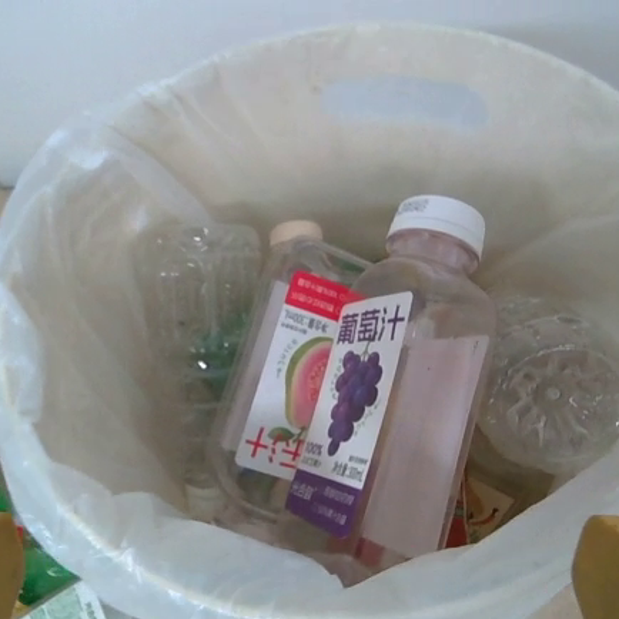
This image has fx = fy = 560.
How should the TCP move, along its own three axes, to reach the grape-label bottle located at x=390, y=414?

3.3 cm to the right; 4.3 cm down; 10.0 cm forward

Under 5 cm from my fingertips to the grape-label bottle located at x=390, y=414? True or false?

False

